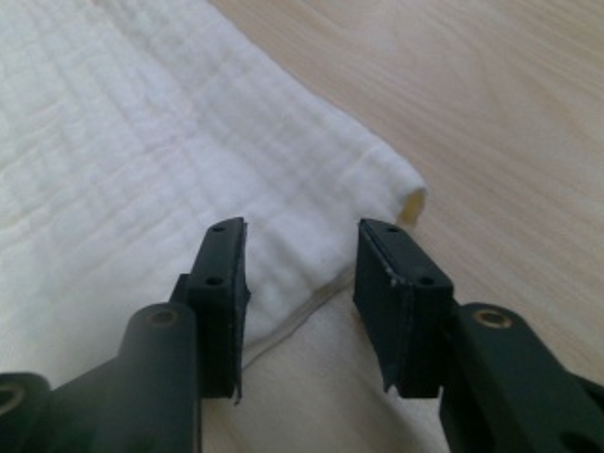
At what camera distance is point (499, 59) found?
0.157 metres

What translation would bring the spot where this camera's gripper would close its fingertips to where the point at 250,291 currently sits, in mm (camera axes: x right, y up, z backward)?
(-13, -12, 0)

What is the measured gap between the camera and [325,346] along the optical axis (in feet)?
0.360

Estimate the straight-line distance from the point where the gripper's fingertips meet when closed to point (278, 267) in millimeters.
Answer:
8

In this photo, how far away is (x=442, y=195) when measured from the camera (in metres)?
0.131

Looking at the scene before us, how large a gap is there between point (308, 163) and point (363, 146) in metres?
0.021

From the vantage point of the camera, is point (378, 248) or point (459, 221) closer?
point (378, 248)

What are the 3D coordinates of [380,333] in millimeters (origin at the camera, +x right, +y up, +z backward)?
(15, -21, -83)

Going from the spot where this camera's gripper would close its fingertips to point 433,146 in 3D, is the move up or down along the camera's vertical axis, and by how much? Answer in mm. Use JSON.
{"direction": "up", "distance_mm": 33}

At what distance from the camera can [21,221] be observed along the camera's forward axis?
12.4 cm

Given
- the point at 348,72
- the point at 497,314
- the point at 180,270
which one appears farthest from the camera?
the point at 348,72

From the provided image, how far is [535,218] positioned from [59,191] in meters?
0.149

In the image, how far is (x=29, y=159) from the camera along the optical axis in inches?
5.31

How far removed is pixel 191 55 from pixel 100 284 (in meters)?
0.091

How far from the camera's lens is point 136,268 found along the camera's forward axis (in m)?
0.117

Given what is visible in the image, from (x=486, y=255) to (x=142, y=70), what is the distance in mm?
137

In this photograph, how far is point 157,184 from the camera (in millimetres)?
130

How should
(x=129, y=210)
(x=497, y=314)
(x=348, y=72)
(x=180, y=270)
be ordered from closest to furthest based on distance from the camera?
(x=497, y=314), (x=180, y=270), (x=129, y=210), (x=348, y=72)

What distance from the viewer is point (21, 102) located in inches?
5.79

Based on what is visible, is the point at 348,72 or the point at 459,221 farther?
the point at 348,72

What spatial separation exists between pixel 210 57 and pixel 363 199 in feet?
0.289

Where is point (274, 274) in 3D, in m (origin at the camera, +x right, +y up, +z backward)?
(-0.008, -0.013, -0.114)

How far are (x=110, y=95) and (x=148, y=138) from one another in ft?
0.092

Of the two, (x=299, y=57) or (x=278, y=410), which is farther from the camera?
(x=299, y=57)

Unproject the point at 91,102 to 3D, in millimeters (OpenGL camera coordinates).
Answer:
(-79, 46, -147)

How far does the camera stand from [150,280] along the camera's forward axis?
106 millimetres

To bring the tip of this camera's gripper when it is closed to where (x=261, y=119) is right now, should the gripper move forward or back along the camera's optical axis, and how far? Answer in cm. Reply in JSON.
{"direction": "forward", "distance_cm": 2.4}
